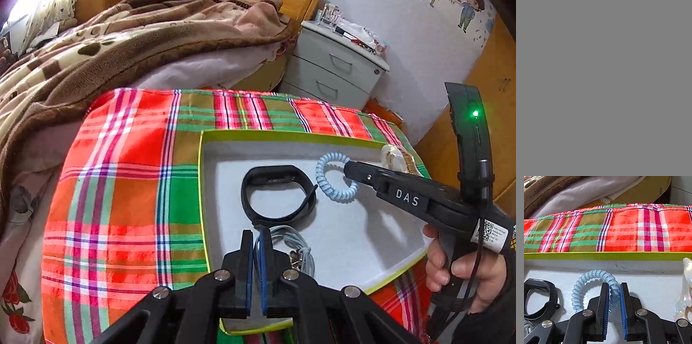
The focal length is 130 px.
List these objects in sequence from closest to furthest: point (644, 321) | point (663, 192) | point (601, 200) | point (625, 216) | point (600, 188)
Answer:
point (644, 321), point (625, 216), point (600, 188), point (601, 200), point (663, 192)

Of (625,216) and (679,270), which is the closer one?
(679,270)

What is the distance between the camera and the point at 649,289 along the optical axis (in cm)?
13.0

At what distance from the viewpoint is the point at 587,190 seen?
381mm

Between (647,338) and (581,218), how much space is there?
0.201 m

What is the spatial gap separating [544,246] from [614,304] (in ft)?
0.494

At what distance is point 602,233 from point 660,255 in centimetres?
9.2

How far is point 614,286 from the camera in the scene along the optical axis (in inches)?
5.13

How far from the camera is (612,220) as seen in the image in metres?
0.195

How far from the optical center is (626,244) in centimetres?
16.2

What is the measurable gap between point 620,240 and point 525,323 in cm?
16.9

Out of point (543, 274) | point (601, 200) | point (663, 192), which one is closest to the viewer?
point (543, 274)

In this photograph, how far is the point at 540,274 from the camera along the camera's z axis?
0.170 metres

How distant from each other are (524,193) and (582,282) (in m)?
0.414

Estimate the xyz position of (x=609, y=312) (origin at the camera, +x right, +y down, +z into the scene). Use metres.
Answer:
(0.001, 0.053, 0.125)

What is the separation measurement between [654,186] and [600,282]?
630mm

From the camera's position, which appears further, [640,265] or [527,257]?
[527,257]

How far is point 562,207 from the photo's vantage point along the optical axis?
1.228ft

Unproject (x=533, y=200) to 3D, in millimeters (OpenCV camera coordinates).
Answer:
(-252, -193, 353)

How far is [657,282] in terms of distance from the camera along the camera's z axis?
132 millimetres

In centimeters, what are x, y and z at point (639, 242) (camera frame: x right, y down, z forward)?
(3.8, -2.1, 15.9)

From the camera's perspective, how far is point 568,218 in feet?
0.742
